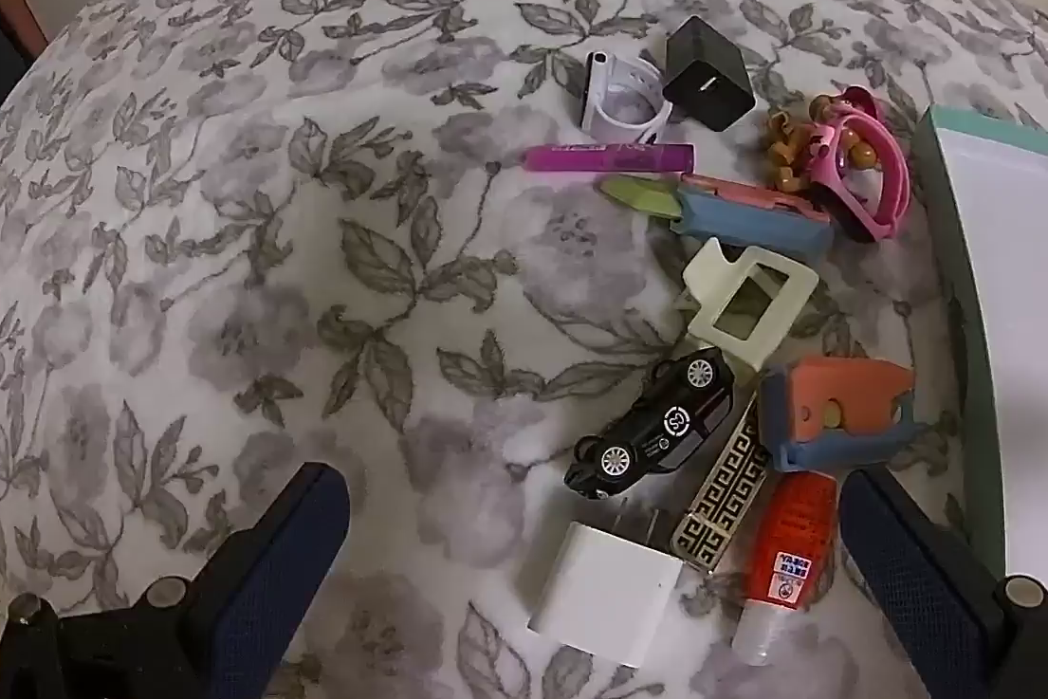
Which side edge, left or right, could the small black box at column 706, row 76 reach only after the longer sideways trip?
Left.
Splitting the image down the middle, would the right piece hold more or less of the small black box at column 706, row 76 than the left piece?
More.
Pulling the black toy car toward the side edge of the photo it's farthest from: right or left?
Left.
